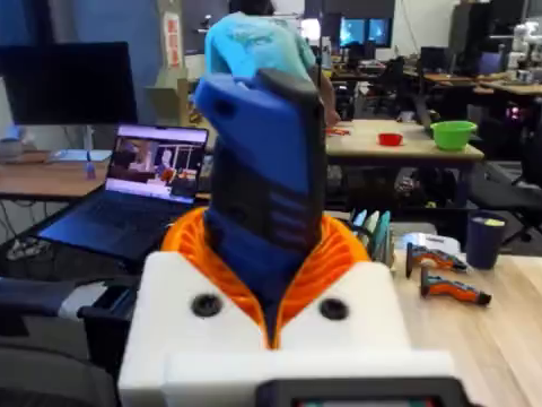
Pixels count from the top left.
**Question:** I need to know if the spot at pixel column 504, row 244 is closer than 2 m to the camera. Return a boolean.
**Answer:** False

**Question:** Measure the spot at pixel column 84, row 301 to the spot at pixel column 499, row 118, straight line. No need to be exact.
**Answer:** 6.0 m.

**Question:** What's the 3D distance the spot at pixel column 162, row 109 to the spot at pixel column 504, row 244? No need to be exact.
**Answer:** 2.4 m.

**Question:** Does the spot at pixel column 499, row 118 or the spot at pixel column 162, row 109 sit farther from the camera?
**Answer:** The spot at pixel column 499, row 118.

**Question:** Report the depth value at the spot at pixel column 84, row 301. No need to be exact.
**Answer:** 0.4 m.

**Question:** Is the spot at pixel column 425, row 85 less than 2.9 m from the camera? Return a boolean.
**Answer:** False

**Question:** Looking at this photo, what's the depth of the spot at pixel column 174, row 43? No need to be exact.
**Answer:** 3.4 m.

